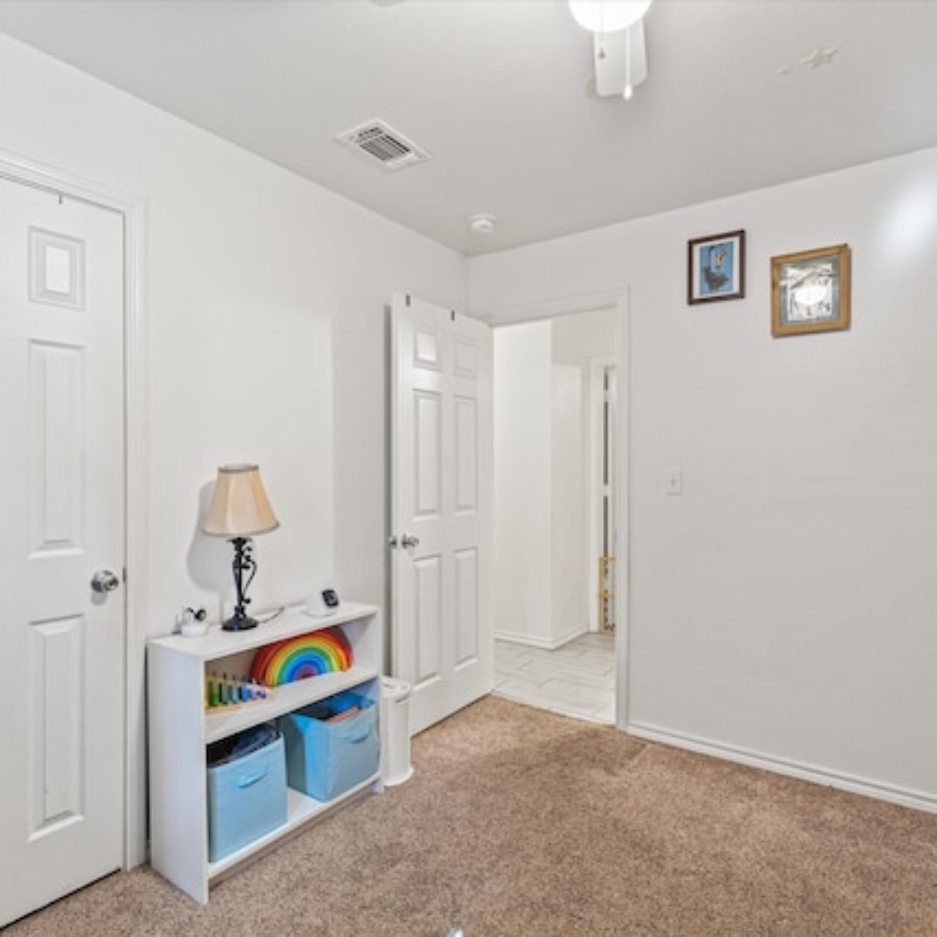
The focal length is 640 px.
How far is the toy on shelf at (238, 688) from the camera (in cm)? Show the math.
Edges: (205, 690), (272, 690)
True size ≈ 22.5 cm
Size in pixels = 272 - 205 = 67 px
Depth = focal length × true size / size in pixels = 640 × 22.5 / 67 = 214.9 cm
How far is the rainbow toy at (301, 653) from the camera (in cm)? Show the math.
Edges: (250, 669), (350, 646)
True size ≈ 38.1 cm
Size in pixels = √((350 - 250)² + (669 - 646)²) = 103 px
Depth = focal length × true size / size in pixels = 640 × 38.1 / 103 = 236.7 cm
